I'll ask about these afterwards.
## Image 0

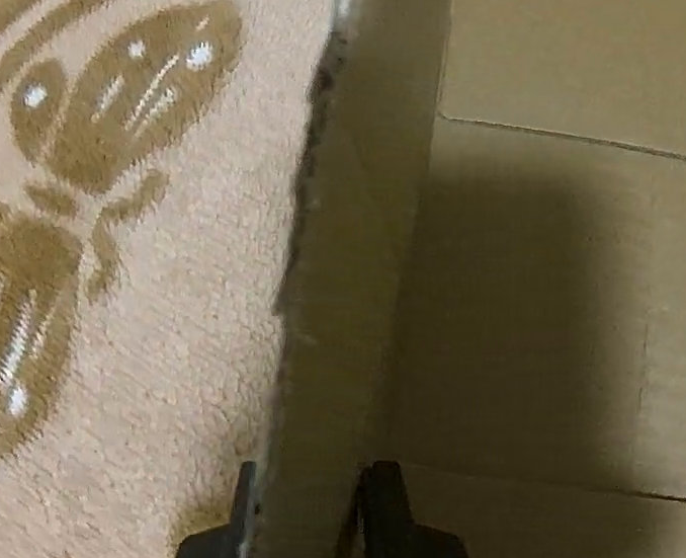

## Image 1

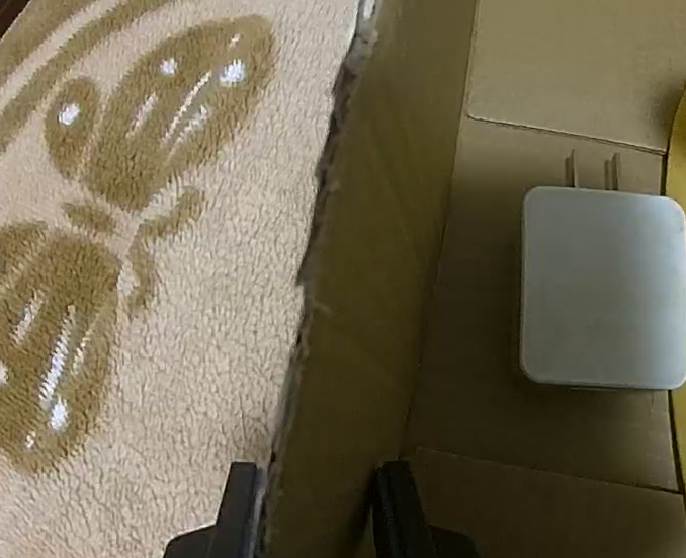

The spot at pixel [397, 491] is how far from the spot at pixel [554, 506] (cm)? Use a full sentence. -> The estimated distance from the spot at pixel [397, 491] to the spot at pixel [554, 506] is 7.2 centimetres.
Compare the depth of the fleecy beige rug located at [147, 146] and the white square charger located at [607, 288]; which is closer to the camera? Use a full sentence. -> In the comparison between the fleecy beige rug located at [147, 146] and the white square charger located at [607, 288], the closer to the camera is the white square charger.
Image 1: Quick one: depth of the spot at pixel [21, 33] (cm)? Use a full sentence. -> The camera sees the spot at pixel [21, 33] at a depth of 29.5 centimetres.
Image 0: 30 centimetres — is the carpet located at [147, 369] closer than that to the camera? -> Yes.
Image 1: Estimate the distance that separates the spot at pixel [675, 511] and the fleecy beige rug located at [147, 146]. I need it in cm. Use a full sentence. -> Taking depth into account, the spot at pixel [675, 511] and the fleecy beige rug located at [147, 146] are 22.4 centimetres apart.
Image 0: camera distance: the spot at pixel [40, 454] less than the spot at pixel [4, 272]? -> Yes.
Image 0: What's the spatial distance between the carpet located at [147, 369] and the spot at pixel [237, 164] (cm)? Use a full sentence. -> Measured point to point, the carpet located at [147, 369] and the spot at pixel [237, 164] are 7.4 centimetres apart.
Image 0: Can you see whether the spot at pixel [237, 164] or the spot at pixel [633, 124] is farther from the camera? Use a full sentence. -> Looking at the spot at pixel [237, 164] and the spot at pixel [633, 124], the one further back is the spot at pixel [237, 164].
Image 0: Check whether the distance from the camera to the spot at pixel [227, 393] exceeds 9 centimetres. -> Yes.
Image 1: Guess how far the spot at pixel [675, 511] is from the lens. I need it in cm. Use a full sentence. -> In camera coordinates, the spot at pixel [675, 511] has a depth of 14.5 centimetres.
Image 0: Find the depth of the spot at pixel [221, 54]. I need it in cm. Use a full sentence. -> The estimated depth of the spot at pixel [221, 54] from the camera is 22.6 centimetres.
